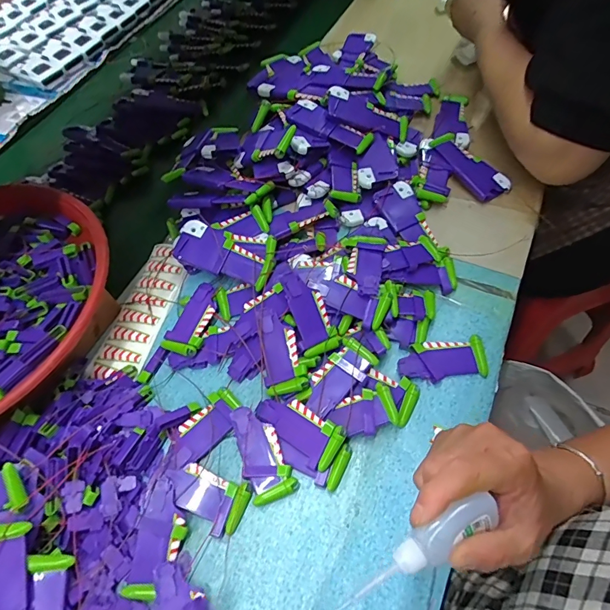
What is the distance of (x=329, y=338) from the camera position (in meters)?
0.427

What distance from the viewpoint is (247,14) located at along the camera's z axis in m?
0.850

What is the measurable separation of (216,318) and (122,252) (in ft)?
0.589

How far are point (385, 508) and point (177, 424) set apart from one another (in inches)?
8.36

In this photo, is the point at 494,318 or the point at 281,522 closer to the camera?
the point at 281,522

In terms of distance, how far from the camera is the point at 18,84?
0.814 metres

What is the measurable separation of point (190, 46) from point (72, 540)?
81.1 cm

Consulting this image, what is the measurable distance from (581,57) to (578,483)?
1.360ft

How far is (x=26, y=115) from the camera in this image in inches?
29.27

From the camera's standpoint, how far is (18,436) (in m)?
0.386

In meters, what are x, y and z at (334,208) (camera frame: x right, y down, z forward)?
(0.037, -0.122, 0.520)

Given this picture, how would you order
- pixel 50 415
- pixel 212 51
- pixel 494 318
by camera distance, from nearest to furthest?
pixel 50 415
pixel 494 318
pixel 212 51

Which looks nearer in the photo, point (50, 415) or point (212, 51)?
point (50, 415)

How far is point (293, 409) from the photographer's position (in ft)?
1.313

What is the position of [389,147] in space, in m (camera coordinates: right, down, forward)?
(0.119, -0.222, 0.578)

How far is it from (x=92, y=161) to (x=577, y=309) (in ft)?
3.065

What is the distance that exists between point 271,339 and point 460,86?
0.555 metres

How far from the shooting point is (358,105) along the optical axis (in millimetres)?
572

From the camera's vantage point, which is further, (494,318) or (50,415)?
(494,318)

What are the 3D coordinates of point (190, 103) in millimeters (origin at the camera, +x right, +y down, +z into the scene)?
(-196, -346, 706)

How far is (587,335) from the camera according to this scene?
120.9cm

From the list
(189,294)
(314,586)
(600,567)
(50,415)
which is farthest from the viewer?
(189,294)

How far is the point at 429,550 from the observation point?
0.229 m
